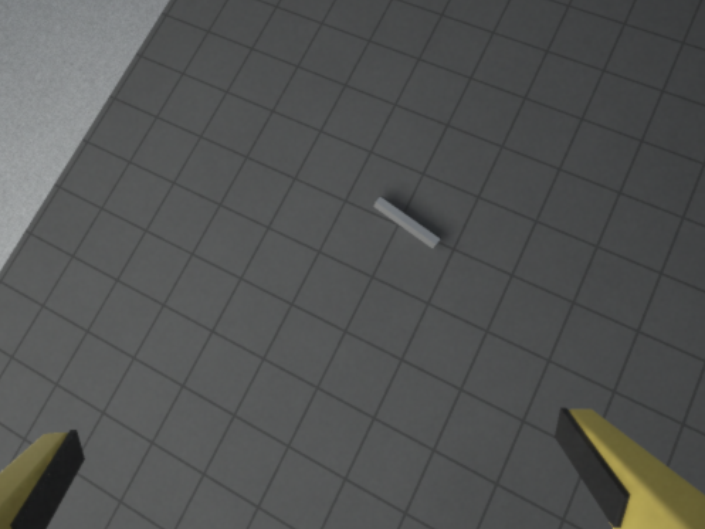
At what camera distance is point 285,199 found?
297 millimetres

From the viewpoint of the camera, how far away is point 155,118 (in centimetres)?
31.5

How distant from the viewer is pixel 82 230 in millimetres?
301

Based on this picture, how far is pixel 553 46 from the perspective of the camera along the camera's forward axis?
307 millimetres

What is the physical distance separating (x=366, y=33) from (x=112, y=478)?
310 millimetres

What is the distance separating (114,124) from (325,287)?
7.11 inches

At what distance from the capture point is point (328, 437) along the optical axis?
0.266 meters

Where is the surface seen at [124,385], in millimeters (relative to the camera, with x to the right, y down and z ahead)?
(-133, 70, 279)

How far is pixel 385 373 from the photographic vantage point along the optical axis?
0.272 m

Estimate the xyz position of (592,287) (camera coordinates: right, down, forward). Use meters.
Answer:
(0.130, 0.012, 0.275)

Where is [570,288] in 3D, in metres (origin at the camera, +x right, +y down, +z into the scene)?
(0.119, 0.013, 0.276)

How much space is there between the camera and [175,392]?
276 millimetres

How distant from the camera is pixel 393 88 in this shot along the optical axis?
308mm

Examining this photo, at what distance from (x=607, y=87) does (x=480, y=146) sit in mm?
84

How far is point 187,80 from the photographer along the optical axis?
0.319 metres
